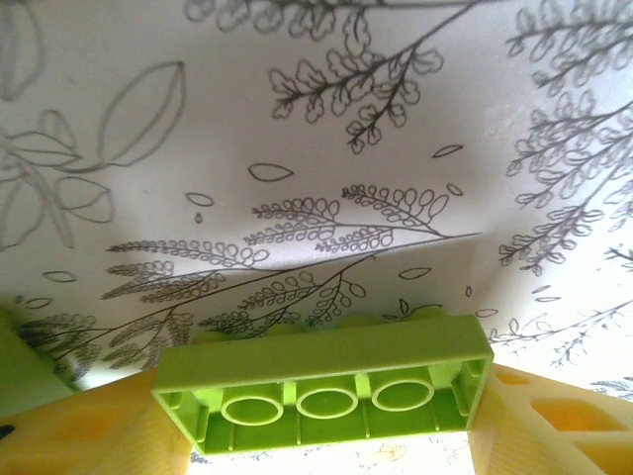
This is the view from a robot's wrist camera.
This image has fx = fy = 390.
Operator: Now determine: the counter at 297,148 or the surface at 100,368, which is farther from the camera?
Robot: The surface at 100,368.
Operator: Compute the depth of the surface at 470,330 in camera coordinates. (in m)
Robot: It's about 0.073 metres away.
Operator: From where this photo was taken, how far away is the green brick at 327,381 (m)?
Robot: Close to 0.078 metres.
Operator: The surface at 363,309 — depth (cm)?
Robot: That's 8.6 centimetres.
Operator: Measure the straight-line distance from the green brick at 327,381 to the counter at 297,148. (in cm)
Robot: Estimated: 4.7 centimetres.
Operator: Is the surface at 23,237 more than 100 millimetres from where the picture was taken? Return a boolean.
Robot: false
